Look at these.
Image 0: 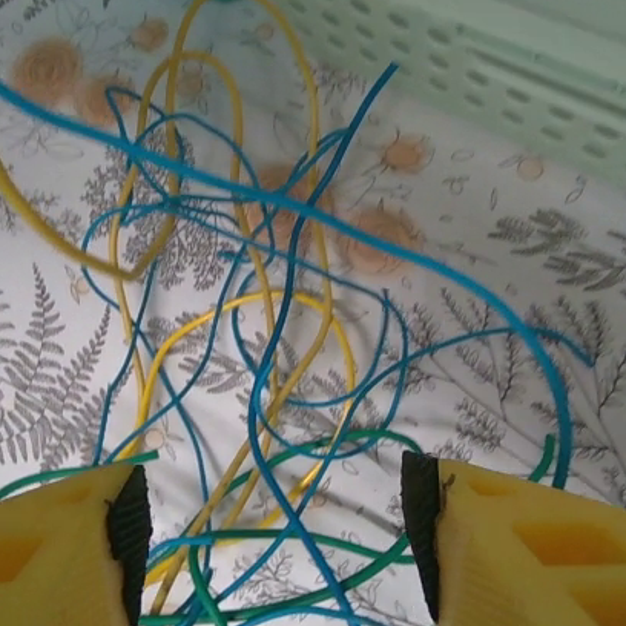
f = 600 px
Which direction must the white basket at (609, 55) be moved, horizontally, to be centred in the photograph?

left

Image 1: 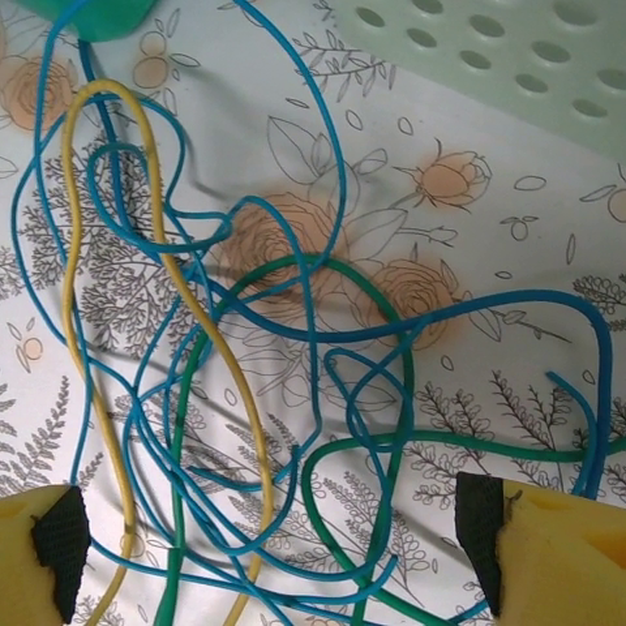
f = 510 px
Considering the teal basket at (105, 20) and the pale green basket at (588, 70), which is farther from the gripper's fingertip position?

the teal basket

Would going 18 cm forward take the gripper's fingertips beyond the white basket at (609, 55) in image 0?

yes

